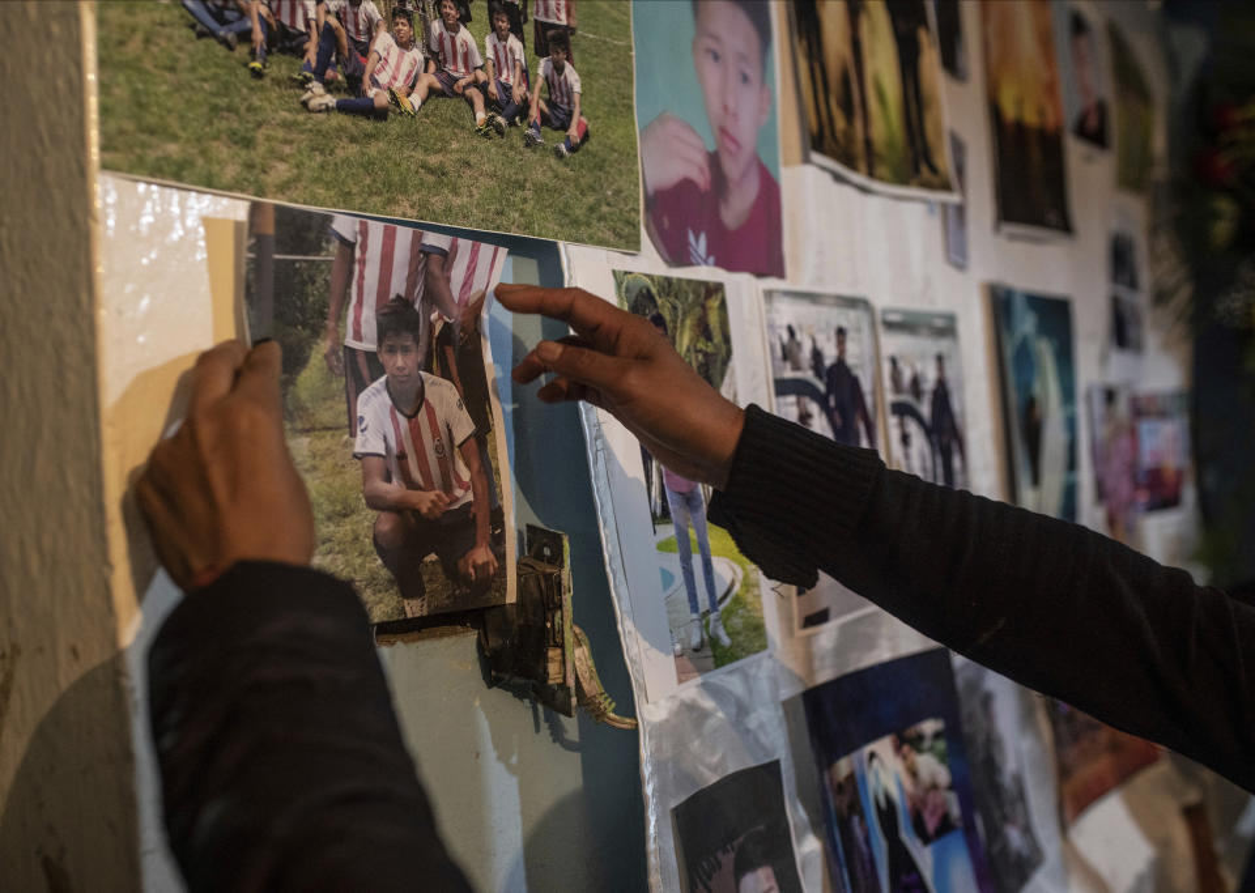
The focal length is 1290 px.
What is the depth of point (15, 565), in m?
0.611
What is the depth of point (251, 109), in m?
0.618
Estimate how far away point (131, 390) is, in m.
0.579
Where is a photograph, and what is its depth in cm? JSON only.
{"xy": [390, 405], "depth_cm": 66.5}
